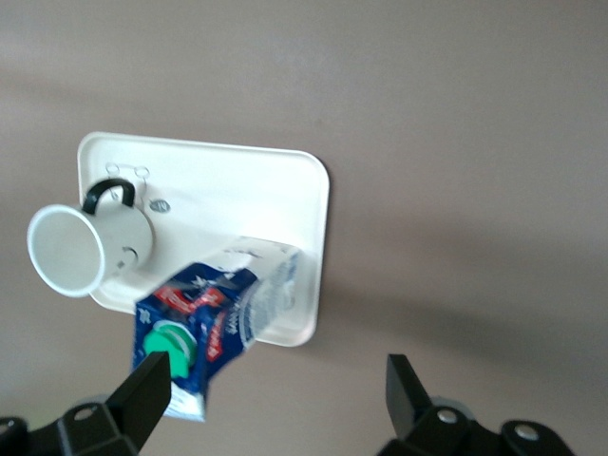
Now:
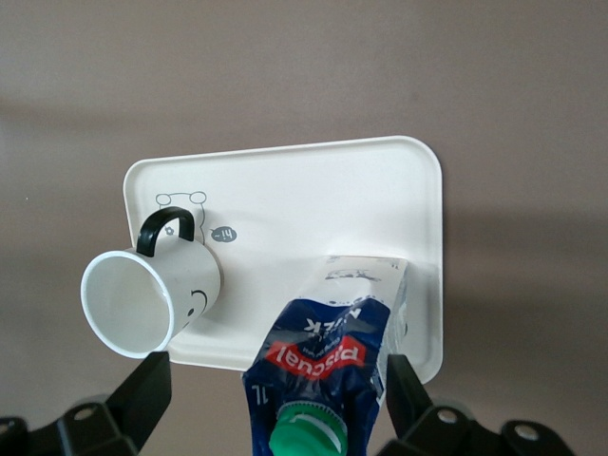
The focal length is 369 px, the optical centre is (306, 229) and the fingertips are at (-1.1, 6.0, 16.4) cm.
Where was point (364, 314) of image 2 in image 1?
[235, 278]
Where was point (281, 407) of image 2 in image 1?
[155, 323]
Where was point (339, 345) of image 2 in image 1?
[206, 293]
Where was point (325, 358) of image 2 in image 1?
[195, 300]
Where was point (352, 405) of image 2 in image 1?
[199, 327]
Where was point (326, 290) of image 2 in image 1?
[219, 259]
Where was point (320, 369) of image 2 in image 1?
[191, 307]
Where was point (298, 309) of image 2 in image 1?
[193, 269]
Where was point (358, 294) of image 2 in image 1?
[239, 265]
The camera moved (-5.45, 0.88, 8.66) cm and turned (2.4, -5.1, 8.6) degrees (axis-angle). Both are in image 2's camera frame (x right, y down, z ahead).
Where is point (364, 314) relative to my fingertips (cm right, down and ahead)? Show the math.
Same point in image 1: (235, 278)
Lens distortion: small
Corrected for the turn = (235, 278) rotated by (-2.4, 5.1, -8.6) degrees = (277, 301)
Parallax in x = 277 - 364 = -87 px
Pixels from centre = 277 - 306 = -29 px
Depth = (focal length * move right - pixels from centre * move ahead) / parallax = (369 * (-5.45) - (-29) * 8.66) / (-87) = (-2011.05 - (-251.14)) / (-87) = -1759.91 / (-87) = 20.2 cm
Right of the camera = (x - centre x) * depth / focal length = (364 - 306) * 20.2 / 369 = 3.2 cm
Down from the camera = (y - centre y) * depth / focal length = (314 - 229) * 20.2 / 369 = 4.7 cm
Offset = (right, down, depth) - fingertips = (3.2, 4.7, 20.2) - (-1.1, 6.0, 16.4) = (4.3, -1.3, 3.8) cm
Is that point where the fingertips would close? no
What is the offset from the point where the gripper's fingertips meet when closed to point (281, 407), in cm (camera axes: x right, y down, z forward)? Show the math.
Same point in image 1: (155, 323)
Lens distortion: small
Corrected for the turn = (155, 323) rotated by (-2.4, 5.1, -8.6) degrees = (207, 355)
Parallax in x = 207 - 281 = -74 px
Pixels from centre = 207 - 306 = -99 px
Depth = (focal length * move right - pixels from centre * move ahead) / parallax = (369 * (-5.45) - (-99) * 8.66) / (-74) = (-2011.05 - (-857.34)) / (-74) = -1153.71 / (-74) = 15.6 cm
Right of the camera = (x - centre x) * depth / focal length = (281 - 306) * 15.6 / 369 = -1.1 cm
Down from the camera = (y - centre y) * depth / focal length = (407 - 229) * 15.6 / 369 = 7.5 cm
Offset = (right, down, depth) - fingertips = (-1.1, 7.5, 15.6) - (-1.1, 6.0, 16.4) = (0.0, 1.5, -0.8) cm
Is that point where the fingertips would close? maybe
